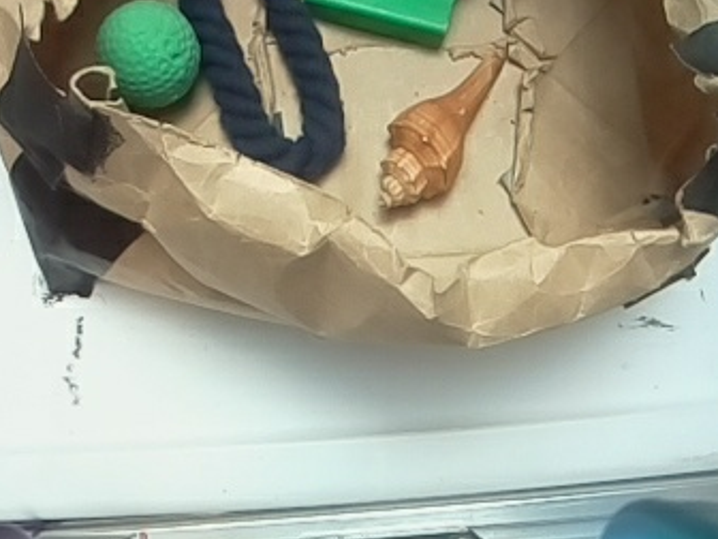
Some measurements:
Q1. what is distance of the point at (129, 133) to the camera
(in meters) Reply in plain English.
A1. The camera is 0.184 m from the point at (129, 133).

Q2. Need depth of the point at (364, 413) from the camera. (in meters) Reply in plain English.
A2. Approximately 0.283 m.

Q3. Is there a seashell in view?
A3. Yes, there is an orange-brown spiral seashell.

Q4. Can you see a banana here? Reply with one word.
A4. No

Q5. how much behind the point at (328, 225) is the point at (285, 86)
(in meters) Reply in plain English.
A5. By about 0.113 m.

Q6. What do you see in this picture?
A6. A crumpled brown paper or cardboard container on a white surface holds a spiral seashell, a loop of dark blue rope, a textured green ball and part of a flat-sided green object.

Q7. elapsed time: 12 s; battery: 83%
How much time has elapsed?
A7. 12 seconds

